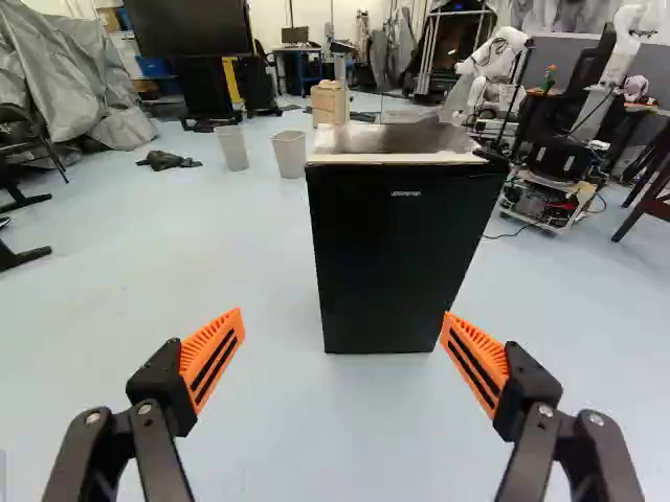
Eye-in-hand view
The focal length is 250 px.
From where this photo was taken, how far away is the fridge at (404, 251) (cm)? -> That's 70.8 cm.
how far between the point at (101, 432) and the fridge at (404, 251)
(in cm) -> About 67.6 cm.
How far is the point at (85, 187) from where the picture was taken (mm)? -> Approximately 2380 mm.
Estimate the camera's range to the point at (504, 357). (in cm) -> Somewhere near 12.8 cm.
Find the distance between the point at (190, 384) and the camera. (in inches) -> Somewhere near 4.6 in.
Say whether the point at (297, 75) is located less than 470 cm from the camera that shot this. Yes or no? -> No.
